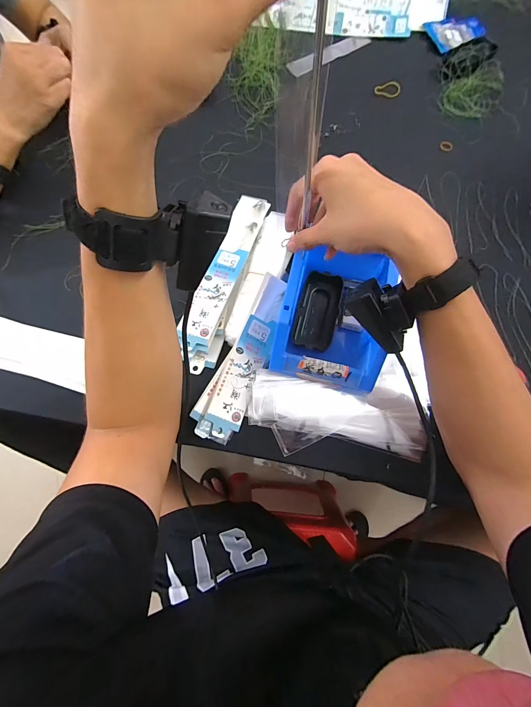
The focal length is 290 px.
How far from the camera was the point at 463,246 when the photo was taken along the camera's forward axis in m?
0.466

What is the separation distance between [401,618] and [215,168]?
80.9 centimetres

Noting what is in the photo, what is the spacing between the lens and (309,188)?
0.921 ft

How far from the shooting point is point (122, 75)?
5.12 inches

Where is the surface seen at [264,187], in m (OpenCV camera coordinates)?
(-0.002, -0.287, 0.507)

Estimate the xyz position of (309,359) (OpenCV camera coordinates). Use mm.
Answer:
(52, 7, 348)

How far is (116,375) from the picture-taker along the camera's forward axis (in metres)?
0.244

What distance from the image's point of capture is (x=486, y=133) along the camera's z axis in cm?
55.8

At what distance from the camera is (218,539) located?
0.504m

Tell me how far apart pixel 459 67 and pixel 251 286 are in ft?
2.161

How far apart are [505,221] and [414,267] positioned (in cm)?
39.5

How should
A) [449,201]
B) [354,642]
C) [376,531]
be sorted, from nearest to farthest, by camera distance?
[354,642]
[449,201]
[376,531]

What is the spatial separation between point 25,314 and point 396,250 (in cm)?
50.7

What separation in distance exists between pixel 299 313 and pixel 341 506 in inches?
38.93

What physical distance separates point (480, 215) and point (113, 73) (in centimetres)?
56.5

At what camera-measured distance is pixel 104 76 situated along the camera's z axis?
130 mm

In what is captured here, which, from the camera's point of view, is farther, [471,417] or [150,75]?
[471,417]

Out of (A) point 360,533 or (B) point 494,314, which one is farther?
(A) point 360,533

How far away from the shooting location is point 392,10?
26.08 inches

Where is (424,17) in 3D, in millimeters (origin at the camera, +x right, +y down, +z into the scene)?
(363, -769, 673)

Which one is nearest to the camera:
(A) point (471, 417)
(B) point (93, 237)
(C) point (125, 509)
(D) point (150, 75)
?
(D) point (150, 75)

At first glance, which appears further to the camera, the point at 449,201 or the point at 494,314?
the point at 449,201

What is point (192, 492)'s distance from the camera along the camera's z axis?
0.613m
